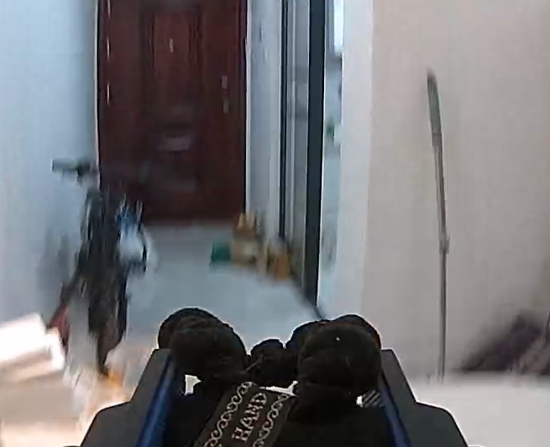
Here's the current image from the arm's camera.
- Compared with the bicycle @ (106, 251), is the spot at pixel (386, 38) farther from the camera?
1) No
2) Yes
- 1
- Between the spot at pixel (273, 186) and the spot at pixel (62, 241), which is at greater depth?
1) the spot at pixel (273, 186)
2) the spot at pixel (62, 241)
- 1
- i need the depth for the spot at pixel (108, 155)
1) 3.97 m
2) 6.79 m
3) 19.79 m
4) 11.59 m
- 1
